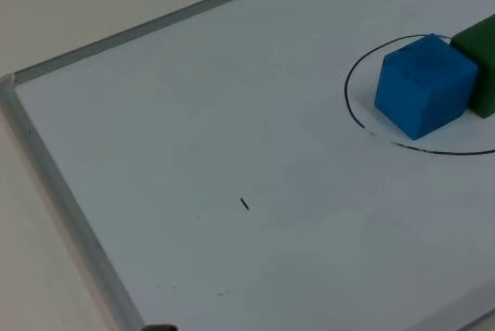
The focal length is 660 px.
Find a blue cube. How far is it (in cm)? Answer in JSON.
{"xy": [427, 79], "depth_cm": 48.3}
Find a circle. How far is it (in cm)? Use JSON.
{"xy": [464, 138], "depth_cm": 51.4}
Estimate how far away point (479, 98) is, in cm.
51.6
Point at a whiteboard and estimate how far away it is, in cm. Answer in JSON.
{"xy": [312, 252], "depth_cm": 45.6}
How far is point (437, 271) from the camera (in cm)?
44.0
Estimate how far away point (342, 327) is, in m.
0.418
